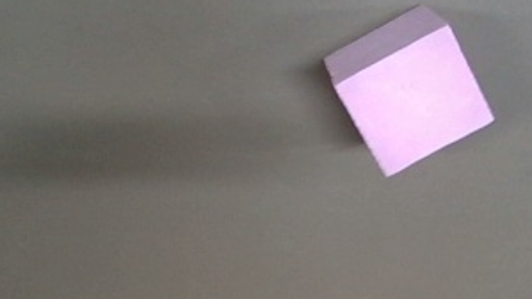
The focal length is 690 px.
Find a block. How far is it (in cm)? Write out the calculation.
Location: (406, 82)
Edge pixels: (377, 29), (441, 149)
Size in the image = √((441 - 377)² + (149 - 29)²) = 136 px
Physical size ≈ 7.5 cm
Depth = focal length · physical size / size in the image = 690 · 7.5 / 136 = 38.1 cm
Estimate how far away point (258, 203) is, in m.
0.437
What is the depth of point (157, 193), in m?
0.432
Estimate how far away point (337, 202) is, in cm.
43.9
